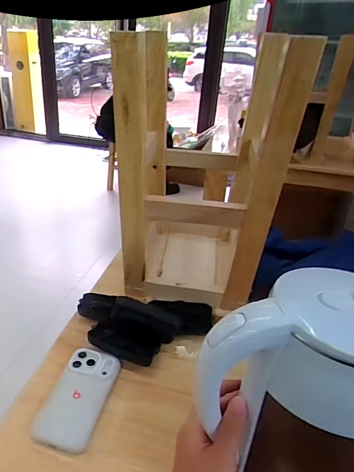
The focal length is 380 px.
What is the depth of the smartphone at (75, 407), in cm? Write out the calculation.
Edges: (96, 350), (53, 448)
True size across the view ≈ 14.6 cm
Size in pixels = sqrt((96 - 53)^2 + (448 - 350)^2) = 107 px
Distance = focal length * true size / size in pixels = 380 * 14.6 / 107 = 51.9 cm
